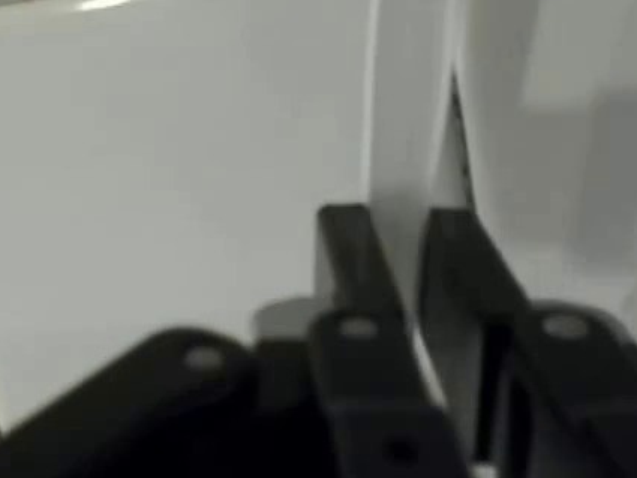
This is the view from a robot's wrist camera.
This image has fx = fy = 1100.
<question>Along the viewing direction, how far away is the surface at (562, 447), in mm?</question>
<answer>116</answer>
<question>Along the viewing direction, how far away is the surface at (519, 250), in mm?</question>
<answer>227</answer>
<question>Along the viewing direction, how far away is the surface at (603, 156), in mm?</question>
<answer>218</answer>
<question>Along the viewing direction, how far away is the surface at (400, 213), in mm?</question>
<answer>176</answer>
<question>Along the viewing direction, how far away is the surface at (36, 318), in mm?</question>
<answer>242</answer>
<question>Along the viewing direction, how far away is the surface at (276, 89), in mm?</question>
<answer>217</answer>
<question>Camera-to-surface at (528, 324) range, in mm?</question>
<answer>134</answer>
